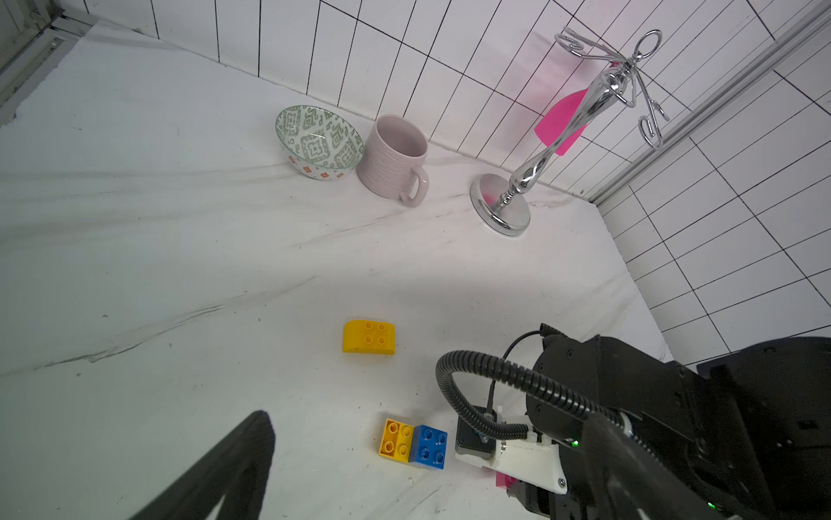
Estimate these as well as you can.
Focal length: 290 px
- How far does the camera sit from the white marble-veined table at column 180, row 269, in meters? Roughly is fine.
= 0.29
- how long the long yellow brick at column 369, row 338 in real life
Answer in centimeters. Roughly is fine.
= 6
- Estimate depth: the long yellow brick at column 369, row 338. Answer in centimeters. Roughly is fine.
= 34
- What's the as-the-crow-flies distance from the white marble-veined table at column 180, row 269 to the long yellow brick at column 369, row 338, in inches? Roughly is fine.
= 8
